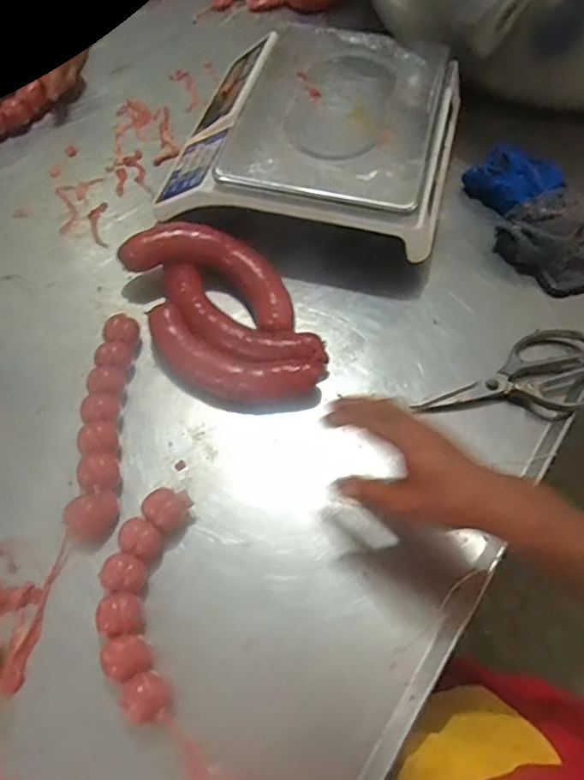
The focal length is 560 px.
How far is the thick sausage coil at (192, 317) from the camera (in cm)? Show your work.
Endpoints: (159, 224), (278, 403)
Real size ≈ 23.4 cm
Size in pixels = √((278 - 159)² + (403 - 224)²) = 215 px
Distance = focal length × real size / size in pixels = 560 × 23.4 / 215 = 60.9 cm
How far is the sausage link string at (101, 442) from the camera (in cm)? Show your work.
Endpoints: (122, 313), (86, 544)
Real size ≈ 23.1 cm
Size in pixels = √((122 - 86)² + (544 - 313)²) = 234 px
Distance = focal length × real size / size in pixels = 560 × 23.1 / 234 = 55.3 cm
